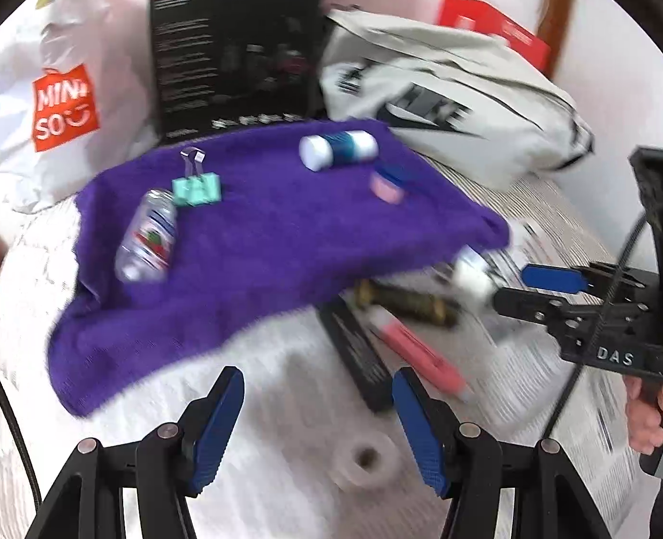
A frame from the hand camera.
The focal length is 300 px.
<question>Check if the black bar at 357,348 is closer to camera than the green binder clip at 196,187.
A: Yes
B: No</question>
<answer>A</answer>
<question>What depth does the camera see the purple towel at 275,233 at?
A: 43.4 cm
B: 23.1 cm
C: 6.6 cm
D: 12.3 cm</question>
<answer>B</answer>
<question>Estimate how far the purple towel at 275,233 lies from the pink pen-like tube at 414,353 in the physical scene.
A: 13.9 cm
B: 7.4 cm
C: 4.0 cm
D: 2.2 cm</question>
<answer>A</answer>
